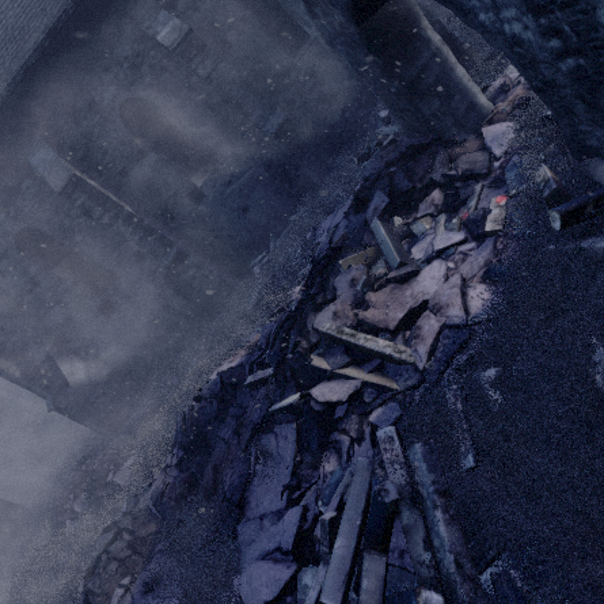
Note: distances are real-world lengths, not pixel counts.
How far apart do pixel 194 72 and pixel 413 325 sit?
29.7 feet

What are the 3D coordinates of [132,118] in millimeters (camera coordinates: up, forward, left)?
(4863, 11824, 4440)

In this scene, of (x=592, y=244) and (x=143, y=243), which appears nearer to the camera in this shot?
(x=592, y=244)

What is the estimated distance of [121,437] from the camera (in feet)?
37.9

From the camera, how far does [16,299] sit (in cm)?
1238

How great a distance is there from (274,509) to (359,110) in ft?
36.2

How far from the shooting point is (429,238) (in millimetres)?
6083

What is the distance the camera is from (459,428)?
11.3 ft

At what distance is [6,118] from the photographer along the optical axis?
1101 centimetres

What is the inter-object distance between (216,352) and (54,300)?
5626mm

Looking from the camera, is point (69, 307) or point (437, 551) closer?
point (437, 551)

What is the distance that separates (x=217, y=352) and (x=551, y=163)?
778cm

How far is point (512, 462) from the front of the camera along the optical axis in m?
3.10

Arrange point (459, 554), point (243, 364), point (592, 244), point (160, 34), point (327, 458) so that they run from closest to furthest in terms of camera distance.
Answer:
1. point (459, 554)
2. point (592, 244)
3. point (327, 458)
4. point (243, 364)
5. point (160, 34)

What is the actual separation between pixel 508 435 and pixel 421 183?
4.66 m

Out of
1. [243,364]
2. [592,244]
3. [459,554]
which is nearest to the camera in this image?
[459,554]

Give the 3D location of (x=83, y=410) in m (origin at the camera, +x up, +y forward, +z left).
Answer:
(-2.98, 12.58, 5.96)

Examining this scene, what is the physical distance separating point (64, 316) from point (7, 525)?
8.54 metres

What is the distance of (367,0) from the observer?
5.36 m

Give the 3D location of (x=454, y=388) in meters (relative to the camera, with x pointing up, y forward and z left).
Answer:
(-0.77, 3.76, -1.36)

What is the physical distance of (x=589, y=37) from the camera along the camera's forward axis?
2.74 metres

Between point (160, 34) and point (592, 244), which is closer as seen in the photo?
point (592, 244)

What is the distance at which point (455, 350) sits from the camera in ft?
14.1
